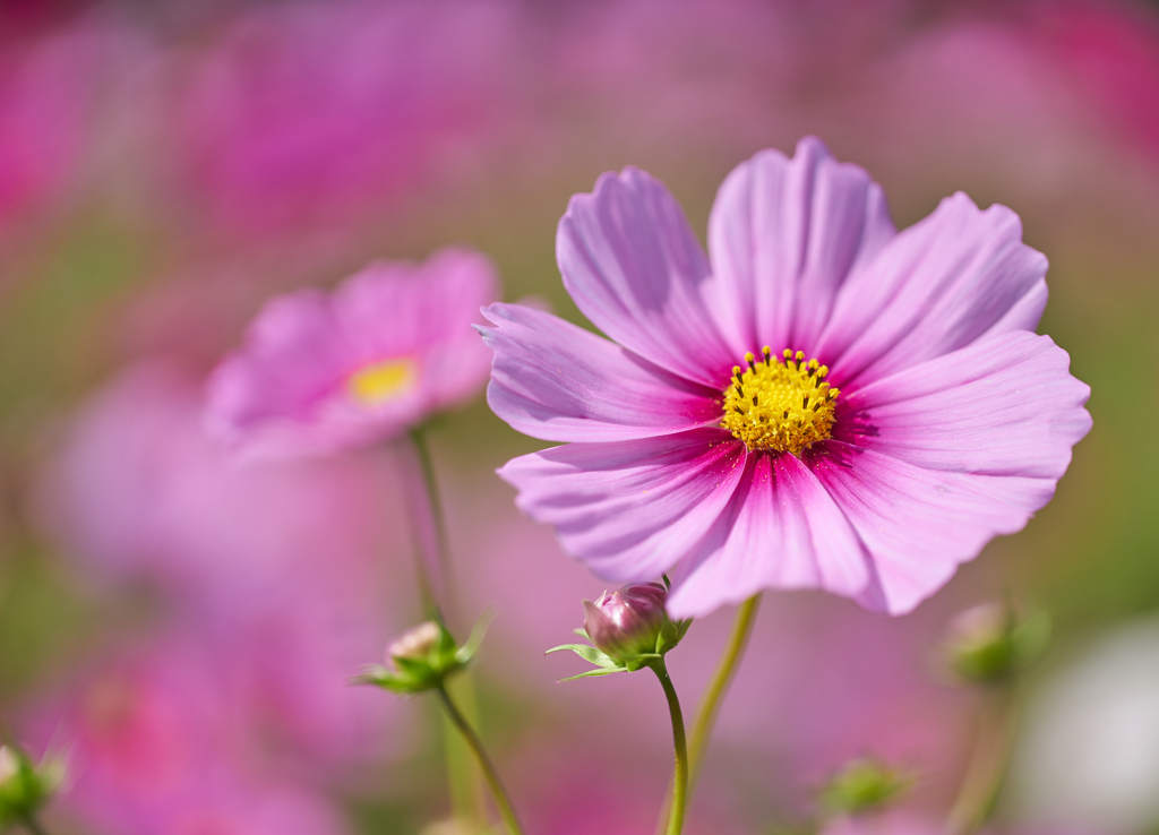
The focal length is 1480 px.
At what distance from the camera does the pink cosmos flower @ column 784, row 388 appear? A rough figure will do.
Answer: About 194 mm
How much distance separates the camera from the flower disc florets @ column 779, row 403? A rough figure will do.
Answer: About 193 mm
Work out whether the pink petal @ column 630, row 498 or the background flower @ column 354, row 359 is the more distant one.
Answer: The background flower
Which is further into the scene, the small green bud @ column 423, row 657 or the spot at column 714, row 367?
Answer: The spot at column 714, row 367
Estimate the camera's range to the spot at column 567, row 339. A rough figure will do.
Answer: About 186 mm
Who's farther from the camera here, the spot at column 593, row 241 or the spot at column 460, row 303?
Answer: The spot at column 460, row 303
